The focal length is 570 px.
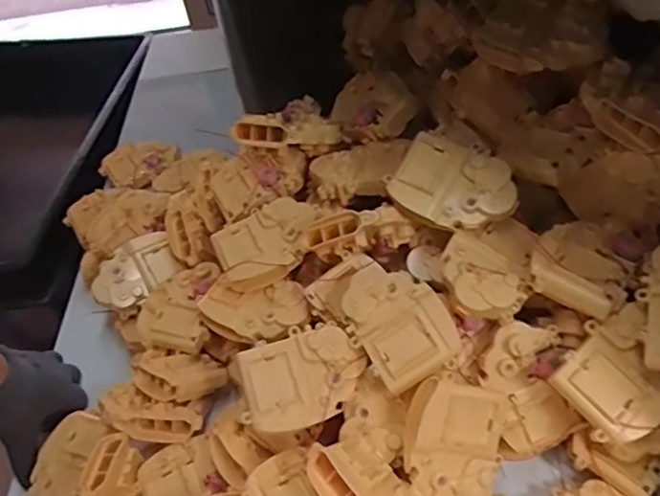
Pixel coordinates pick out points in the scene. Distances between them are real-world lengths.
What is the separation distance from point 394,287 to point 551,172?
148 mm

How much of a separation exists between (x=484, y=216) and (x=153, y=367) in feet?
1.011

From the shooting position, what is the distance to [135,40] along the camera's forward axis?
0.975 meters

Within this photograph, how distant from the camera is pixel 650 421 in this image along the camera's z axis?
381 mm

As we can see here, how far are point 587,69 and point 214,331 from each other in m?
0.383

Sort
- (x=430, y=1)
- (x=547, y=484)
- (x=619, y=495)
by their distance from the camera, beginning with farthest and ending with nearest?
(x=430, y=1)
(x=547, y=484)
(x=619, y=495)

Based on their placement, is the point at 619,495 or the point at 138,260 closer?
the point at 619,495

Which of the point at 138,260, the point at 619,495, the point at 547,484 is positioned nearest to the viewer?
the point at 619,495

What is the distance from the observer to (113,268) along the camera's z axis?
0.574 meters

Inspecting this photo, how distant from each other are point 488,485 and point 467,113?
0.292 m

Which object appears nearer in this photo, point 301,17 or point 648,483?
point 648,483

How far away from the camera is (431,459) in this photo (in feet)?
1.311

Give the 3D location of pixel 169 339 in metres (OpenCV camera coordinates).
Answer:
(-0.144, 0.082, 0.515)

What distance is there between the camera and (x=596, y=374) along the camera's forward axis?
394 millimetres

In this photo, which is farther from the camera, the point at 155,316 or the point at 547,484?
the point at 155,316

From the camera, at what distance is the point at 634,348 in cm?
39.7

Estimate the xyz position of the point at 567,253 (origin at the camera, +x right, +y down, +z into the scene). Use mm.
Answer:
(175, 4, 420)

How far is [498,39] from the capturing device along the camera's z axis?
0.463m

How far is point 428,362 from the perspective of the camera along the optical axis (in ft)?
1.343

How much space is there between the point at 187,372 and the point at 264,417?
121 millimetres

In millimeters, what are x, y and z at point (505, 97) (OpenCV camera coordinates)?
(148, -127, 481)

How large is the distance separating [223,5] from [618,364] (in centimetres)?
46.2

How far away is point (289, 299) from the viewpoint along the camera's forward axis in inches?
19.91
